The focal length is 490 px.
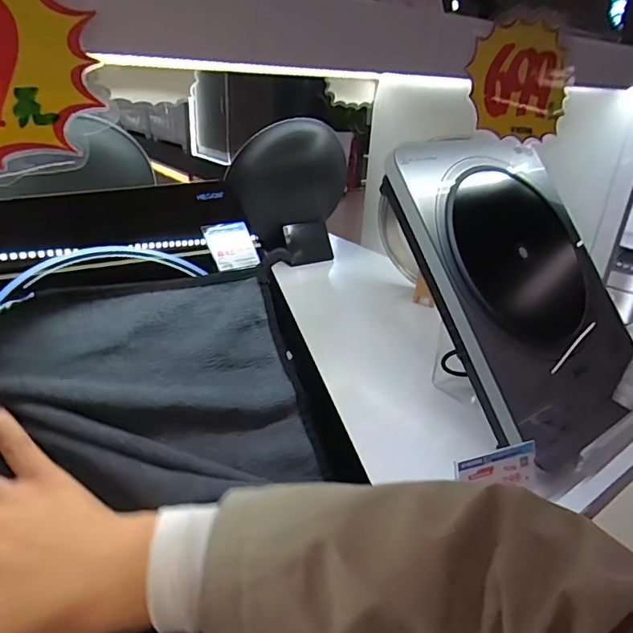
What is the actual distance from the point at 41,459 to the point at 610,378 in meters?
0.635

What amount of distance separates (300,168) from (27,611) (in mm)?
958

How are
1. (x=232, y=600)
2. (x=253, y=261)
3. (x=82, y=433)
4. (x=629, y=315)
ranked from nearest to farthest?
(x=232, y=600), (x=82, y=433), (x=253, y=261), (x=629, y=315)

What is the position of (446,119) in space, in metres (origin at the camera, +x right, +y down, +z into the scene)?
(0.248, -0.377, 0.945)

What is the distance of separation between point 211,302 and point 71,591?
22.3 cm

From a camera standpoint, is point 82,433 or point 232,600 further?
point 82,433

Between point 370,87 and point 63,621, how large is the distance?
109.5 centimetres

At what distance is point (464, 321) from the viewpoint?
0.548m

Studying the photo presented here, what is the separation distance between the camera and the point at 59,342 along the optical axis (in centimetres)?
34.2

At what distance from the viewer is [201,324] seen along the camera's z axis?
40.1 cm

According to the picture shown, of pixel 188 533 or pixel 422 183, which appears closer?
pixel 188 533

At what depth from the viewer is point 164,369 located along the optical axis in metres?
0.369

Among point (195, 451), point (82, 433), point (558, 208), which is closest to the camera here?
point (82, 433)

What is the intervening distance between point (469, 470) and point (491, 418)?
0.280 feet

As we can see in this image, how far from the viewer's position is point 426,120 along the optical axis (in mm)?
989

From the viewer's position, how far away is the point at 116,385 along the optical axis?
344mm

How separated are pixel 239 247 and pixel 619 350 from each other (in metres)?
0.525

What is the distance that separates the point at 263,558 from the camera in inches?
10.25

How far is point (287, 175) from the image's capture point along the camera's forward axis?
3.499 feet

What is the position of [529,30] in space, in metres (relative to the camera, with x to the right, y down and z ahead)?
(0.206, -0.277, 0.478)

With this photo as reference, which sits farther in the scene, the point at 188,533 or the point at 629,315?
the point at 629,315

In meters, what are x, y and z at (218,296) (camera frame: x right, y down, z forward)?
(-0.083, -0.017, 0.421)

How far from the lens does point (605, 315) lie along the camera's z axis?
2.226 ft
